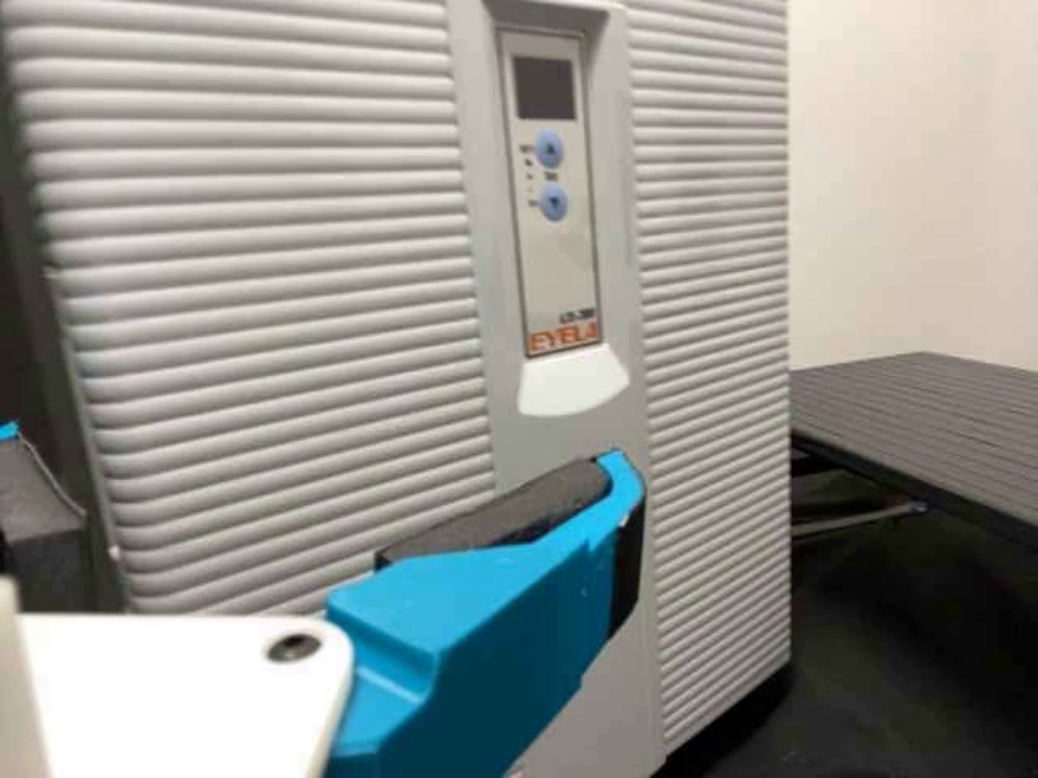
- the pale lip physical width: 2.4 cm
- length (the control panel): 10.9 cm
